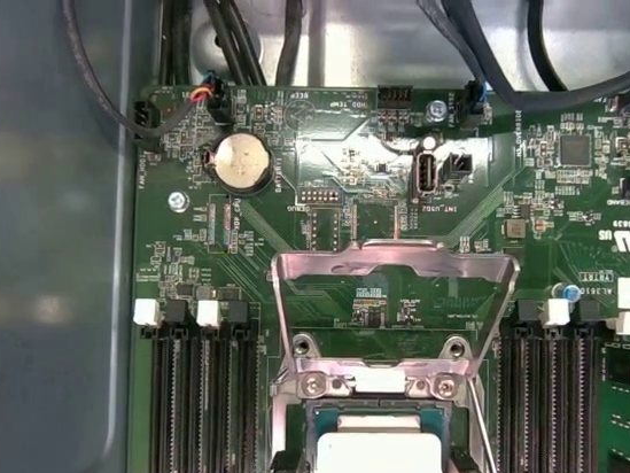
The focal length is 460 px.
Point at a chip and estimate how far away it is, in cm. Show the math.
Position in the image: (575, 148)
Edge pixels: (575, 134), (575, 165)
Size in pixels = 165 - 134 = 31 px
Real size ≈ 1.2 cm
Depth = focal length · real size / size in pixels = 460 · 1.2 / 31 = 17.8 cm
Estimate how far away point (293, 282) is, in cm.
16.5
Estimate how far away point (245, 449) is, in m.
0.161
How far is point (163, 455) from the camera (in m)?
0.160
